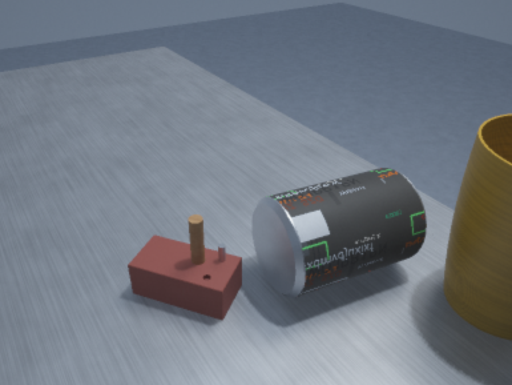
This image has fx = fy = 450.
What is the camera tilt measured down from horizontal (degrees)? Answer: 33 degrees
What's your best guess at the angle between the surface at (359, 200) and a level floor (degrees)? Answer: 22 degrees
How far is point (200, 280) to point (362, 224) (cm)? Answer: 11.6 cm
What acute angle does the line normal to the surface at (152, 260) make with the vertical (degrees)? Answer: 0 degrees
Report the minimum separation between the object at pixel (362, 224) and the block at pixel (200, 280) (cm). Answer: 1.8 cm
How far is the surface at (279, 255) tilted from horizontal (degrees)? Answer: 90 degrees
